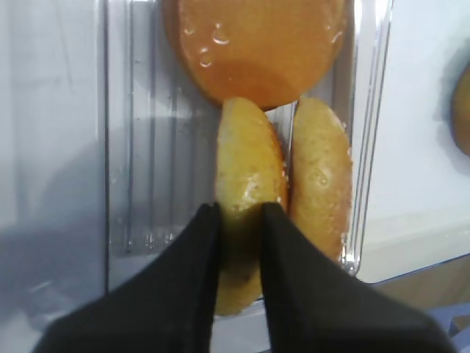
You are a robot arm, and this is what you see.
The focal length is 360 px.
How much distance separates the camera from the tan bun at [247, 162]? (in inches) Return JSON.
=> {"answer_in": 4.8}
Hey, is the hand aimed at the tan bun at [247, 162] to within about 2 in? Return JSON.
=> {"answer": true}
